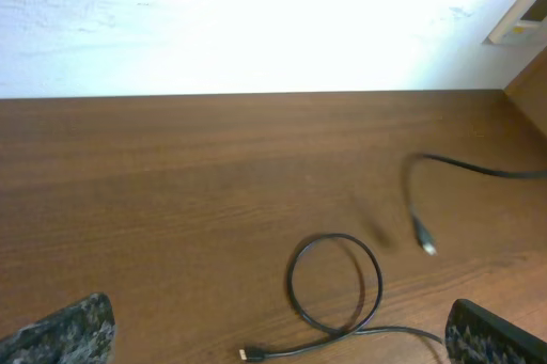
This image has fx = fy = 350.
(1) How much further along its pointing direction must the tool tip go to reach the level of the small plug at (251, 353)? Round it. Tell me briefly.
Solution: Something like 19 centimeters.
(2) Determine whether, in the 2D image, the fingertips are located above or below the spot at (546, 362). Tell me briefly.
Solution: In the 2D image, the fingertips are above the spot at (546, 362).
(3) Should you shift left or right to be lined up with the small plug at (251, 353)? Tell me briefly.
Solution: It's left for the small plug at (251, 353).
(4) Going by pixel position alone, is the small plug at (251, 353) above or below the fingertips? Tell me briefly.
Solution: In the image, the small plug at (251, 353) is below the fingertips.
